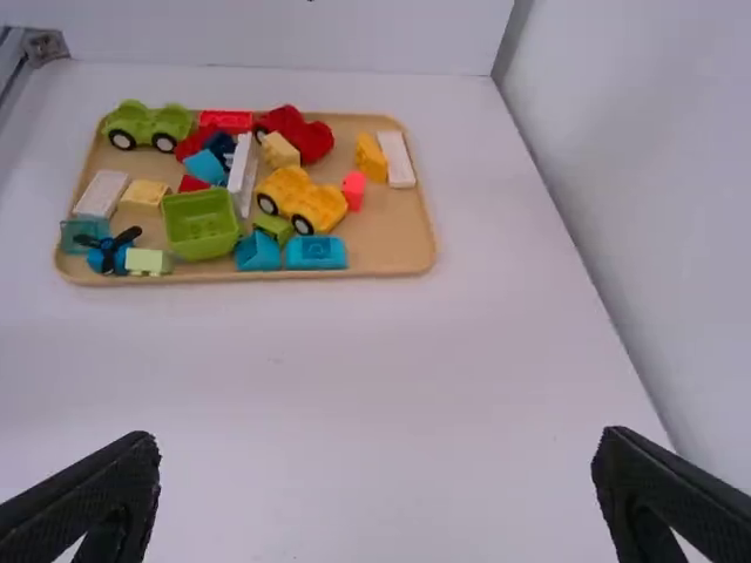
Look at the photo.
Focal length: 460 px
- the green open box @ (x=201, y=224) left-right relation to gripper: Left.
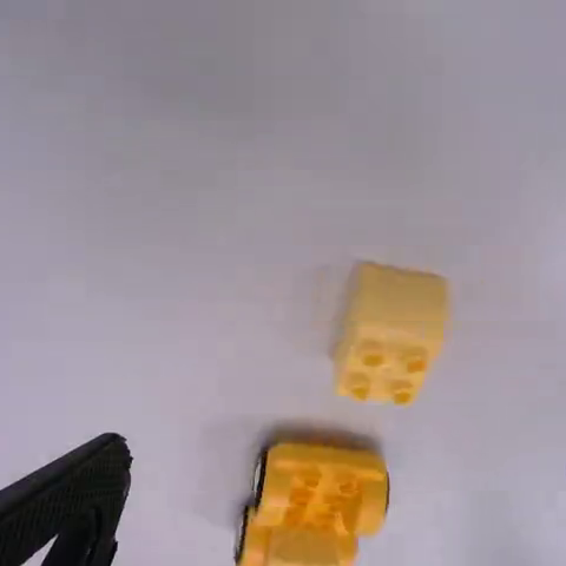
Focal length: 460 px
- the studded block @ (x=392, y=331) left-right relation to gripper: Right.
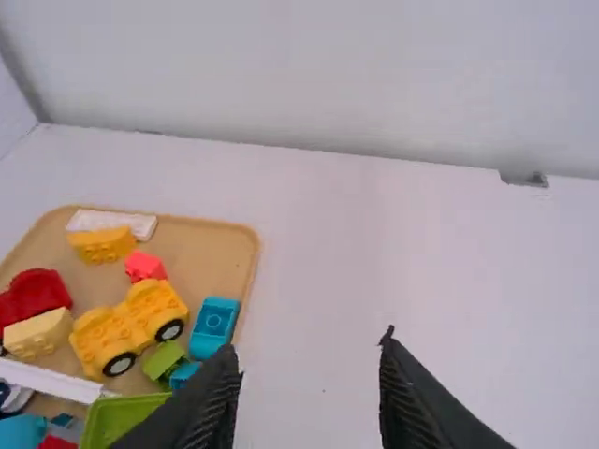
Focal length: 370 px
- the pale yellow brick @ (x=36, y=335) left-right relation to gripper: Left.
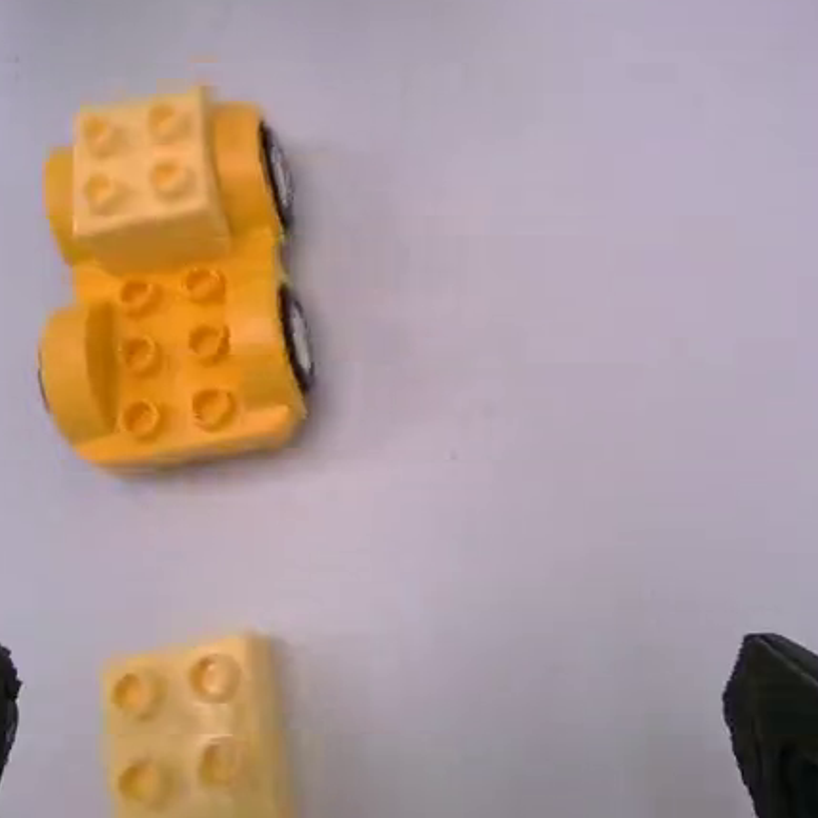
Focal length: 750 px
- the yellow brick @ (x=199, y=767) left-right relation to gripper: Left.
